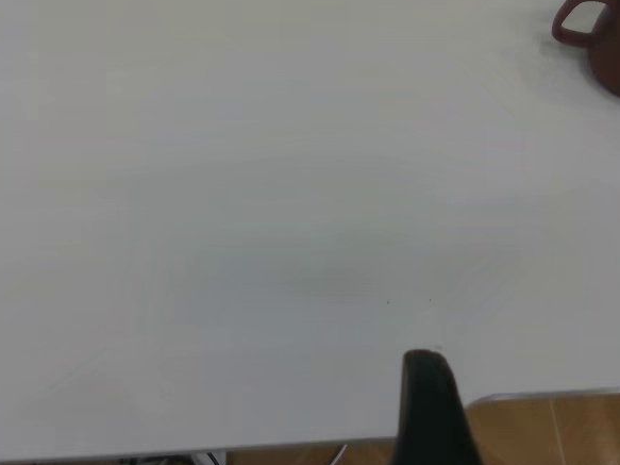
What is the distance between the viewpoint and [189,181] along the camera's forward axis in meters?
0.53

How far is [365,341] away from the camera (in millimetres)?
466

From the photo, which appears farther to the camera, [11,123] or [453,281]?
[11,123]

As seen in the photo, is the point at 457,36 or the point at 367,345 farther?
the point at 457,36

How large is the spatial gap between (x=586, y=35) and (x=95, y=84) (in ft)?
1.36

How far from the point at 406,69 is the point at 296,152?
0.414ft

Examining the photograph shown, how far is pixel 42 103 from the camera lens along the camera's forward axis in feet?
1.84

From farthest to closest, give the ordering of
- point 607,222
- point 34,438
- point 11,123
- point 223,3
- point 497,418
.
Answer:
point 497,418 > point 223,3 > point 11,123 > point 607,222 > point 34,438

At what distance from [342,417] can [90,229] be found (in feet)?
0.79

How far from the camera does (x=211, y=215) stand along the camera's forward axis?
51.2 cm

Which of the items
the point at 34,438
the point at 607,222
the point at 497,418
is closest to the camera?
the point at 34,438

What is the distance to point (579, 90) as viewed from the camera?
555 millimetres

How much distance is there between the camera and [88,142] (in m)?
0.54

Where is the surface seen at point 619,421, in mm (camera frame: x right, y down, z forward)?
(631, 387, 1326)

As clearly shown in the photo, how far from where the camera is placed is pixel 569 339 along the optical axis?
463 mm

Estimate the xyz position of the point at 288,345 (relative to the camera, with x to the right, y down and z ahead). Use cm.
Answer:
(-1.5, 8.1, 46.6)

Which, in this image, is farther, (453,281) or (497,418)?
(497,418)

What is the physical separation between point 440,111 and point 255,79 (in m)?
0.16

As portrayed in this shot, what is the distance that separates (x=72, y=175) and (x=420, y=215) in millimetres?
279

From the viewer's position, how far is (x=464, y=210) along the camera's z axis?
50.9 centimetres

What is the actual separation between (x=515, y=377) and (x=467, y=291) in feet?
0.23

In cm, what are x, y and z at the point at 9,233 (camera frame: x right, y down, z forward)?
(-23.1, 0.1, 50.9)

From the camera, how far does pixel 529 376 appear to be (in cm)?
45.3
